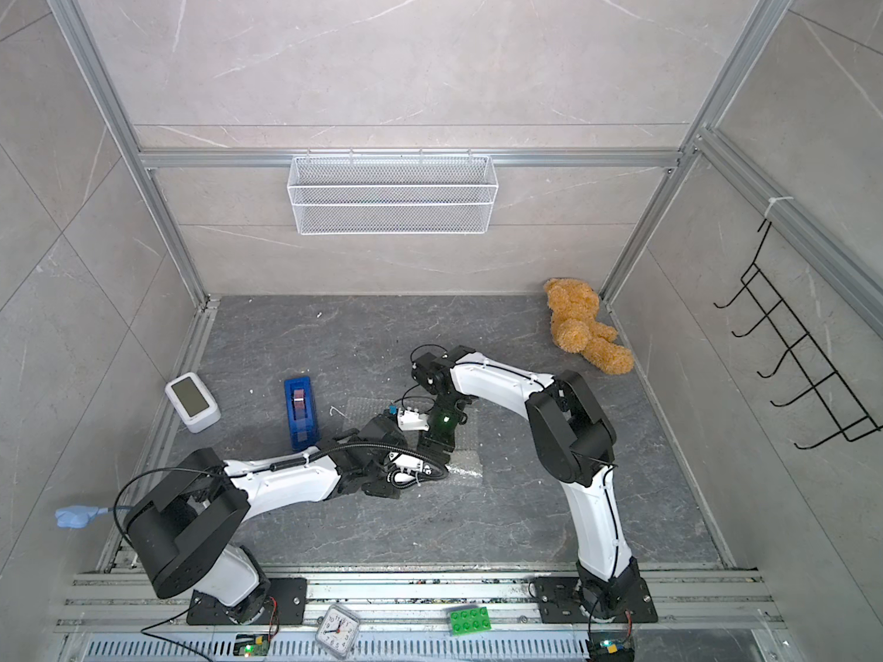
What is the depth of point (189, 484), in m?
0.46
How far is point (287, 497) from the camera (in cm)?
54.3
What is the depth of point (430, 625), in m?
0.73
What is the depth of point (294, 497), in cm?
56.1
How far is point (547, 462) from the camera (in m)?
0.59
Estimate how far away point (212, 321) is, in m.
1.19
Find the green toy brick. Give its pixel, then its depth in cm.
(474, 620), 70.1 cm
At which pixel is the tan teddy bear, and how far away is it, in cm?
(570, 321), 96.7 cm
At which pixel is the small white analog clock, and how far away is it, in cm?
(337, 628), 70.8 cm
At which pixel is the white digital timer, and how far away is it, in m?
(192, 400), 0.966 m
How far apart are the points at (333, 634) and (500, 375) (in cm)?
50.5
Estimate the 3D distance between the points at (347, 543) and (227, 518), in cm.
44.7
